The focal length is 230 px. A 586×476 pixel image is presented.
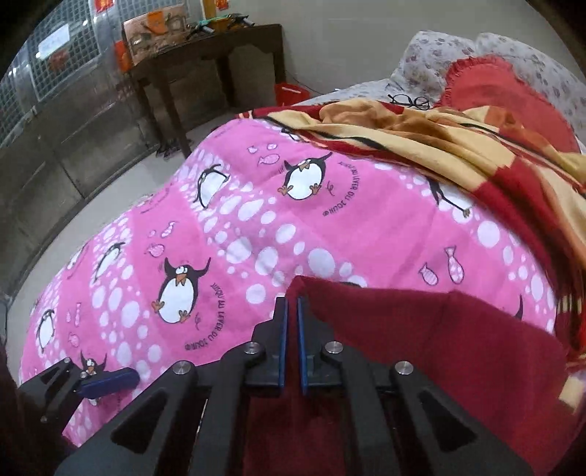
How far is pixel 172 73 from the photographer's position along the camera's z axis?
2.913 feet

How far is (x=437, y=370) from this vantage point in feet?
0.26

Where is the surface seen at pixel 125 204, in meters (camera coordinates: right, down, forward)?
(-1.171, -0.292, 1.235)

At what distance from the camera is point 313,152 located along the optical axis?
0.19m

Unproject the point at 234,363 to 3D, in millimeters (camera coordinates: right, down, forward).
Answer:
(-20, 39, 66)

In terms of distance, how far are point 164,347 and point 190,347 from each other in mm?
22

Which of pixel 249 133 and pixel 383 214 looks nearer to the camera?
pixel 383 214

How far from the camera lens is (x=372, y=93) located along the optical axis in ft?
1.66

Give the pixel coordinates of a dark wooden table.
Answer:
(204, 46)

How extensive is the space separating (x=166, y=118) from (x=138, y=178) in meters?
0.60

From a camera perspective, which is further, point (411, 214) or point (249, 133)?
point (249, 133)

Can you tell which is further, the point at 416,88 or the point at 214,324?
the point at 416,88

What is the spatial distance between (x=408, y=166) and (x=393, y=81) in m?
0.67

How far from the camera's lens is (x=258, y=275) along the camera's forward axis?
0.508ft

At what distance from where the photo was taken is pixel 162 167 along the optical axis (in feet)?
4.58

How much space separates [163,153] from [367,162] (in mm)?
1866

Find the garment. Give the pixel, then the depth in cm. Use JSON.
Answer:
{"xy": [439, 347], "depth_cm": 8.0}

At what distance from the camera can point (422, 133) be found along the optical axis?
16.9cm

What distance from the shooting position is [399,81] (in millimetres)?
523
